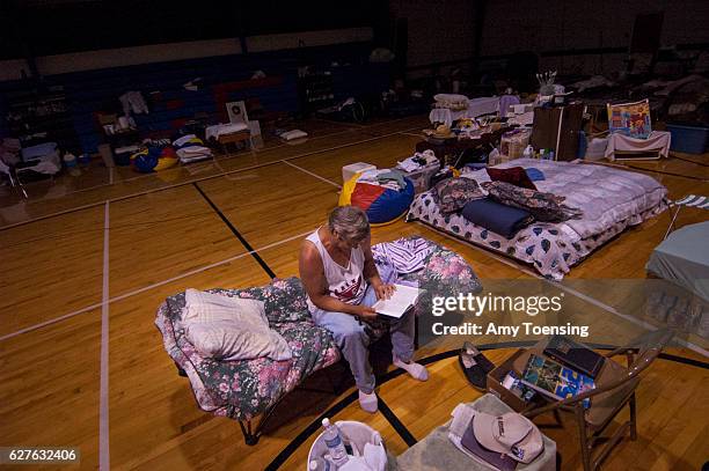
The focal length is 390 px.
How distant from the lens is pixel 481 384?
251 cm

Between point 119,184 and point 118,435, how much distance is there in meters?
6.64

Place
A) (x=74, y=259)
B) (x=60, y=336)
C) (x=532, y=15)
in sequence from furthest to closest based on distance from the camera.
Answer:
(x=532, y=15) → (x=74, y=259) → (x=60, y=336)

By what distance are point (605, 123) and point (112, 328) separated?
9.57 m

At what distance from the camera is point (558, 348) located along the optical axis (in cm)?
225

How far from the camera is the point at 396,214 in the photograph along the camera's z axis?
4.90 metres

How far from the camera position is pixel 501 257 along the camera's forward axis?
12.8ft

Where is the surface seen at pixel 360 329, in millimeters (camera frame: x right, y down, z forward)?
(38, 561, 2348)

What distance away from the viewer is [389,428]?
7.63ft

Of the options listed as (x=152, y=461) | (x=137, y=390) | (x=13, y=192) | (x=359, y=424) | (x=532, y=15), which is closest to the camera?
(x=359, y=424)

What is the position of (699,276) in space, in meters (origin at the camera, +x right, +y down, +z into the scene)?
(2.24, 0.26, 2.55)

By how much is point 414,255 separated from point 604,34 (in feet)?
41.2

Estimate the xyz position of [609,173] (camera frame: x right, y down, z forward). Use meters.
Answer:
(2.90, -0.71, 4.46)

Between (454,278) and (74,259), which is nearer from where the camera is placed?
(454,278)

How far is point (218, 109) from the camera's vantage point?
11156mm

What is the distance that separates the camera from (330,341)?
2434 mm

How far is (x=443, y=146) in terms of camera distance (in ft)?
18.7

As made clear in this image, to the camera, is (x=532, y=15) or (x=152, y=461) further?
(x=532, y=15)

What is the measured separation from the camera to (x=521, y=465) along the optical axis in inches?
67.5

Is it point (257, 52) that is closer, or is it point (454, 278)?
point (454, 278)

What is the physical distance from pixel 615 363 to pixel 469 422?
93 cm

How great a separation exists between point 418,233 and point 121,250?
375cm

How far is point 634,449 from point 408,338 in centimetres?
132
